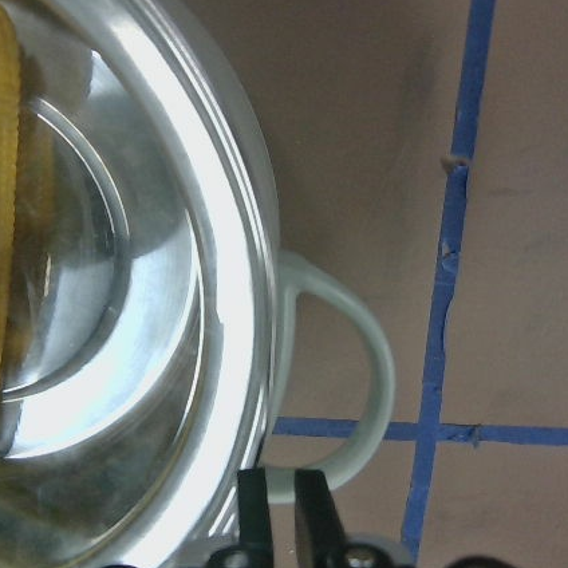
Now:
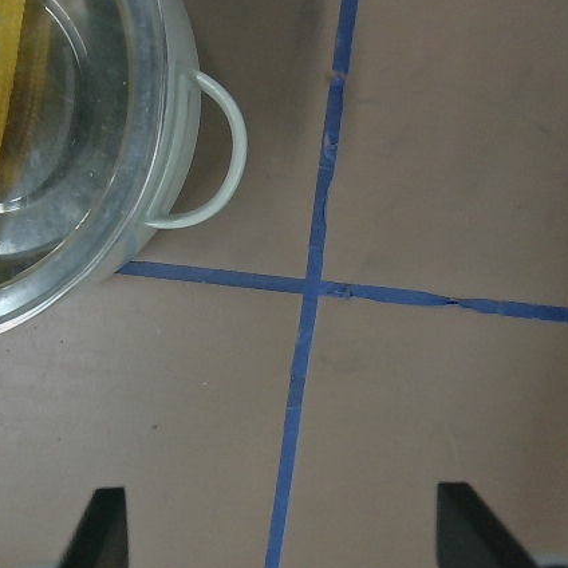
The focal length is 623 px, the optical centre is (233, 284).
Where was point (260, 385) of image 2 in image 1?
hidden
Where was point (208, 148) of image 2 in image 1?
hidden
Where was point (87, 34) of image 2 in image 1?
[108, 150]
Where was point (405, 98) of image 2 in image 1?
[554, 185]
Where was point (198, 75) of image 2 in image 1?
[312, 280]
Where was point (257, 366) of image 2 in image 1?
[358, 528]
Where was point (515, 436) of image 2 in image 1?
out of view
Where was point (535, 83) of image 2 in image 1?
out of view
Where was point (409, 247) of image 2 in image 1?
[557, 375]
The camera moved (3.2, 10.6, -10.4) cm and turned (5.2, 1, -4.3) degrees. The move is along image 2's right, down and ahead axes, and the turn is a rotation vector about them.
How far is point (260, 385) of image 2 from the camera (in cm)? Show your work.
Same point in image 1: hidden, so can't triangulate
Depth ≈ 41.9 cm
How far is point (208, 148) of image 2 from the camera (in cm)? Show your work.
Same point in image 1: hidden, so can't triangulate
Depth ≈ 38.9 cm
